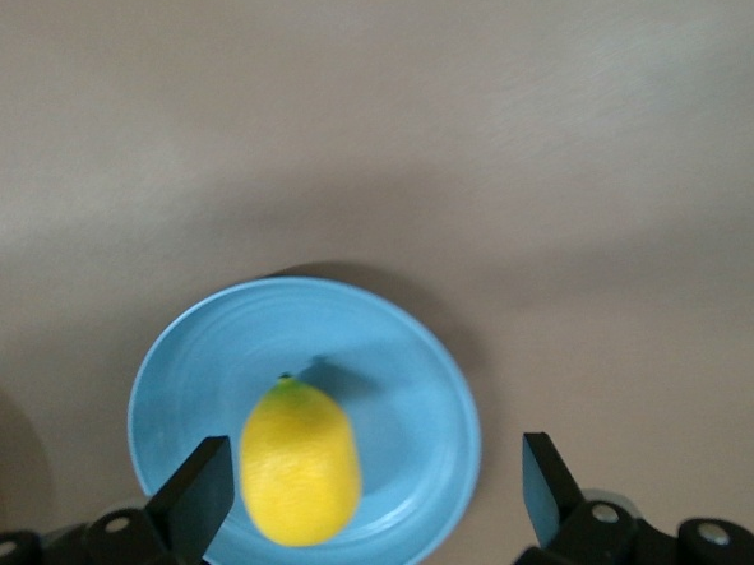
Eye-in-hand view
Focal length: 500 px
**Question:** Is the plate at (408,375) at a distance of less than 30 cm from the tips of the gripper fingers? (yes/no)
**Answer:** Yes

